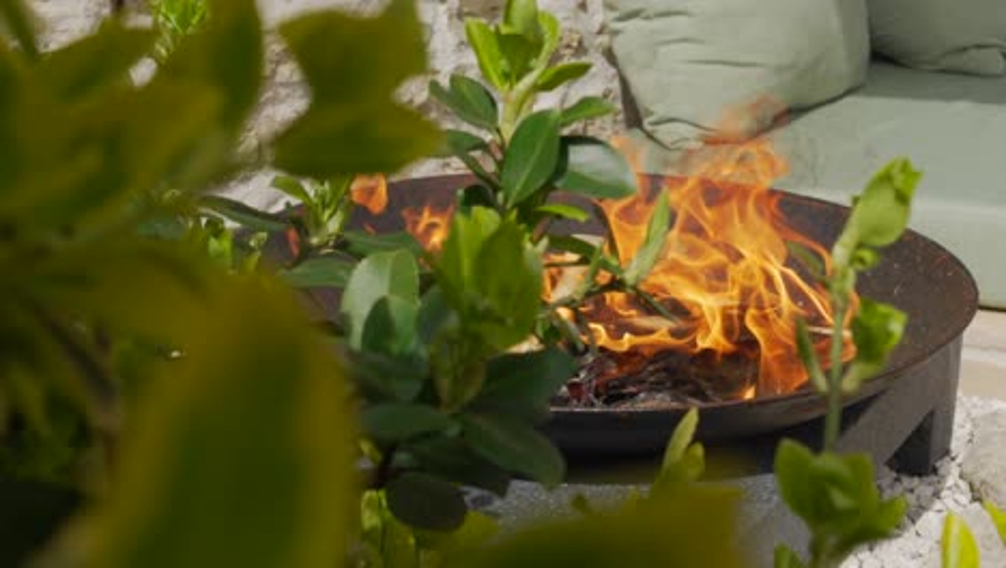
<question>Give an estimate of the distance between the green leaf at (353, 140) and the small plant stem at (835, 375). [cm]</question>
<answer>34.3 centimetres</answer>
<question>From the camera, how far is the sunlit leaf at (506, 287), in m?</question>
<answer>1.264 metres</answer>
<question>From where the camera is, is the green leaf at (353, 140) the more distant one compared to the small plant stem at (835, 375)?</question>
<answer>no</answer>
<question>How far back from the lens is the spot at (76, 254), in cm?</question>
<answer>89.0 centimetres</answer>
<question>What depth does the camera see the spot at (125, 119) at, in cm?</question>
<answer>86.5 centimetres</answer>
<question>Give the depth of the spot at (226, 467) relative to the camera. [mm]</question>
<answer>755 millimetres</answer>
